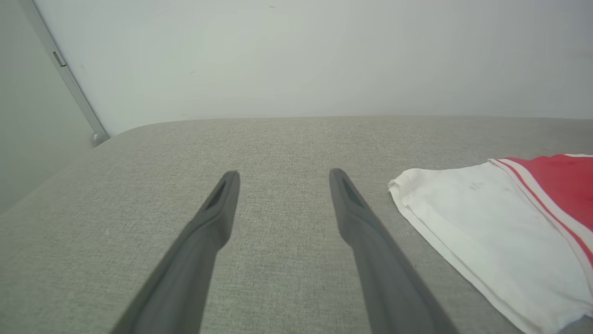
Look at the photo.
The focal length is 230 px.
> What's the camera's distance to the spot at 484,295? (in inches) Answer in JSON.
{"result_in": 5.2}
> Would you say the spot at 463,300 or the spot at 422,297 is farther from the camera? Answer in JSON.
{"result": "spot at 463,300"}
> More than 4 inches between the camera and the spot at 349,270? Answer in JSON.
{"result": true}
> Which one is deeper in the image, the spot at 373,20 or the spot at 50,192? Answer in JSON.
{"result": "spot at 373,20"}
